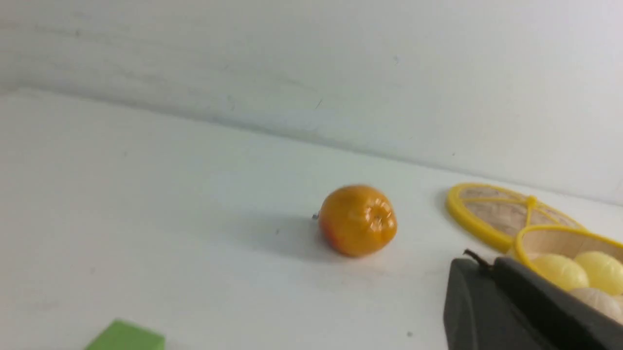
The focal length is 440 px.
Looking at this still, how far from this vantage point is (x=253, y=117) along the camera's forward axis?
0.761m

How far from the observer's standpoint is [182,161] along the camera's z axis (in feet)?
1.914

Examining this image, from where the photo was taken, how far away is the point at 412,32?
0.695 m

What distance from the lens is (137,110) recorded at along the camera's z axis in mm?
723

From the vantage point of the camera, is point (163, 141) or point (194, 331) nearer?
point (194, 331)

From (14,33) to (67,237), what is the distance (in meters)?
0.466

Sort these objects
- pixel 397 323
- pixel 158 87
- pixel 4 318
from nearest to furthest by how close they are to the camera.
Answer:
pixel 4 318, pixel 397 323, pixel 158 87

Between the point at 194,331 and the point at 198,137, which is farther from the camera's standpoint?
the point at 198,137

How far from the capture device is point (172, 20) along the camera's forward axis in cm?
67.6

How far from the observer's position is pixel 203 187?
0.529m

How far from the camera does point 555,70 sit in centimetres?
73.5

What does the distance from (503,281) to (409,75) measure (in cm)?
67.1

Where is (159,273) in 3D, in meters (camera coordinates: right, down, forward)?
(-0.130, 0.079, 0.372)

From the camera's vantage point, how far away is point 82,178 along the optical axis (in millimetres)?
483

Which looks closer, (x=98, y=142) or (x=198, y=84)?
(x=98, y=142)

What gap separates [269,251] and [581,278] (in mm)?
307

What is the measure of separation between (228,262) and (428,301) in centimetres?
19.7

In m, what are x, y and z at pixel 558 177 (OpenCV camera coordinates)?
(0.472, -0.006, 0.853)

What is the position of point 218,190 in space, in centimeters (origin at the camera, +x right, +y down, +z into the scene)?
(-11.5, 1.2, 53.0)

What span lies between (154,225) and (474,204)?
43.4cm

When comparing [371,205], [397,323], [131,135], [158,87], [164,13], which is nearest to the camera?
[397,323]

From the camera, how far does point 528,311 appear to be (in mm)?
91

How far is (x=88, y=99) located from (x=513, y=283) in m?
0.749
